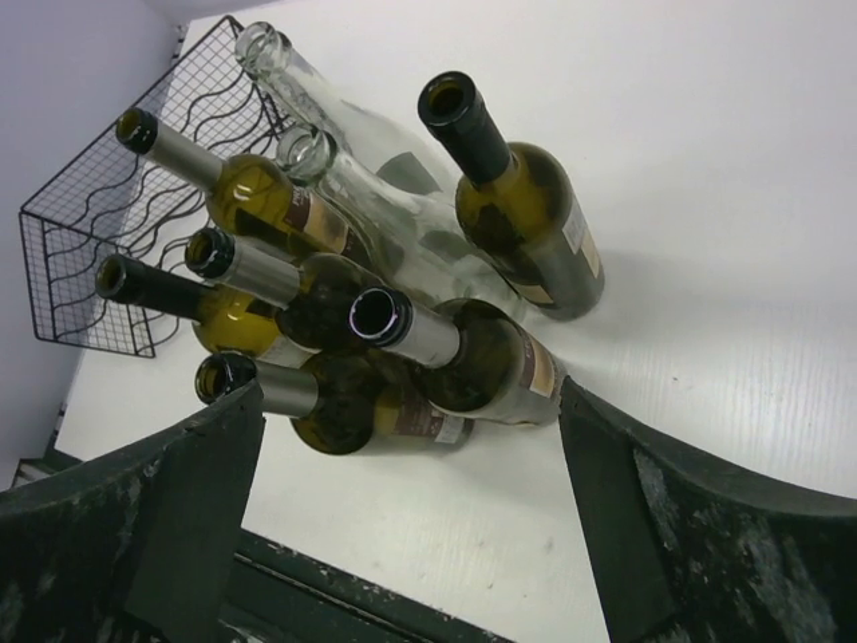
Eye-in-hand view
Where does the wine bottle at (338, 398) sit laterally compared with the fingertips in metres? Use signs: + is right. -0.052
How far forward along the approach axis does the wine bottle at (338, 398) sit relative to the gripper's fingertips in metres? 0.095
